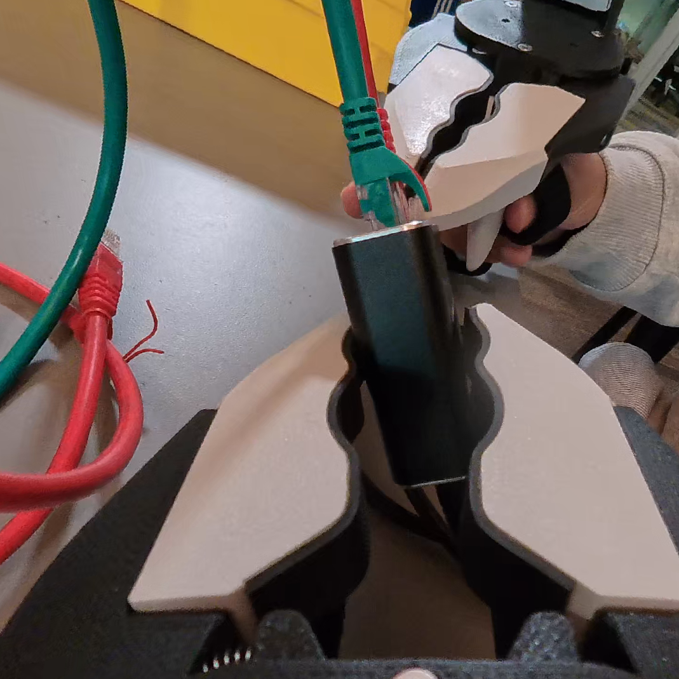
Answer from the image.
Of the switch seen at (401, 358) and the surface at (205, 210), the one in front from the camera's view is the switch seen at (401, 358).
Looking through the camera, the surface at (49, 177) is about twenty-four centimetres away.
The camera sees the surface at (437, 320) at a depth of eleven centimetres.
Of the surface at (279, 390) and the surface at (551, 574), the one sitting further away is the surface at (279, 390).
